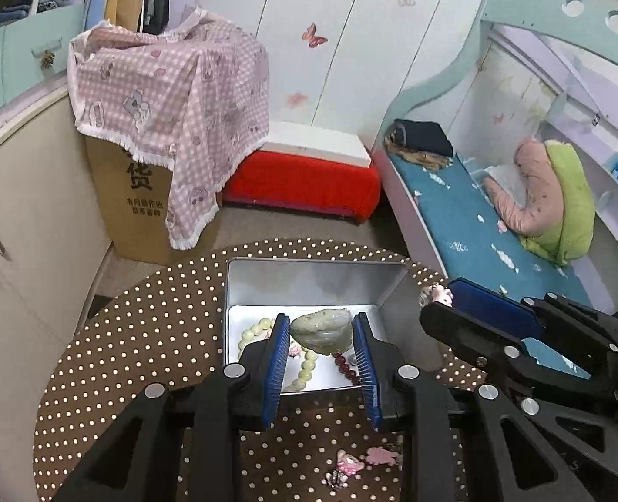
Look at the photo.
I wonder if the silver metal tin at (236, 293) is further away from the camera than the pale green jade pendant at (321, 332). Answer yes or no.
yes
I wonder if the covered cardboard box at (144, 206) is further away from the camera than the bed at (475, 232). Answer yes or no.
no
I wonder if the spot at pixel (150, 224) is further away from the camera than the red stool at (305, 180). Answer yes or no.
no
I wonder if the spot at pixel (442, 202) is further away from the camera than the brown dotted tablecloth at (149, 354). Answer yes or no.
yes
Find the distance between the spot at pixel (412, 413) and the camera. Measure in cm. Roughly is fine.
6
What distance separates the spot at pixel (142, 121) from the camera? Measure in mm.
544
